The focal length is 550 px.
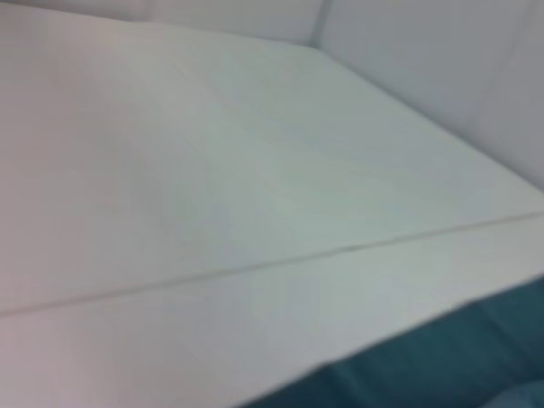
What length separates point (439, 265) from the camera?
0.512 m

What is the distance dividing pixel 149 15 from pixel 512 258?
636mm

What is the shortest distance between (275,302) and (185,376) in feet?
0.319

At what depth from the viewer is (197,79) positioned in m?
0.733

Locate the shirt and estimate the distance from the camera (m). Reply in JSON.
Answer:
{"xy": [440, 382], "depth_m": 0.371}

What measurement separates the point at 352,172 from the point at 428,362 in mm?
290

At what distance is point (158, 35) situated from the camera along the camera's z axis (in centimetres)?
84.3

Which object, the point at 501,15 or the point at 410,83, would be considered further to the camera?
the point at 410,83

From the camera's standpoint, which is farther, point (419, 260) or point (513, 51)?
point (513, 51)

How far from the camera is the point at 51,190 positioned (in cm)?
42.0

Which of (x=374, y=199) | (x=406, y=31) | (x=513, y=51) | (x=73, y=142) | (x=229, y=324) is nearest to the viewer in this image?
(x=229, y=324)

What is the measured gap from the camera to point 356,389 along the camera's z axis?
0.340m

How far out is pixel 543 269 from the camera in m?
0.577

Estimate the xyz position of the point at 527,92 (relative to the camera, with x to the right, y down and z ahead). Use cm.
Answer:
(37.8, -16.6, 82.1)

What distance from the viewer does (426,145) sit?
80.9 centimetres

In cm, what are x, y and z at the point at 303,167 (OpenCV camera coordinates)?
(3.5, -4.1, 60.2)

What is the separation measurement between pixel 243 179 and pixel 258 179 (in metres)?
0.018

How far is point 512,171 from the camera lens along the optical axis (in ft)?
2.778
